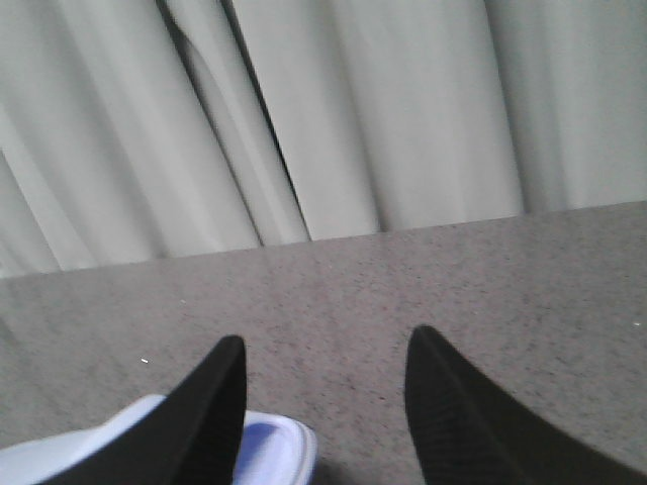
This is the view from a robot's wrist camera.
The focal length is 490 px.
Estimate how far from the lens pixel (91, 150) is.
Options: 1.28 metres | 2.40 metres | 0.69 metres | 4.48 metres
0.69 metres
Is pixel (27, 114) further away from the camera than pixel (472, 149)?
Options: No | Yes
Yes
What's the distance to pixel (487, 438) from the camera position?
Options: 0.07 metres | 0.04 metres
0.07 metres
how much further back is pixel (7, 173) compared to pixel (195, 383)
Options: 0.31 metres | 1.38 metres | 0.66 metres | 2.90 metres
0.66 metres
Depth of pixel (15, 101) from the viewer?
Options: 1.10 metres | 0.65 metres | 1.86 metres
0.65 metres
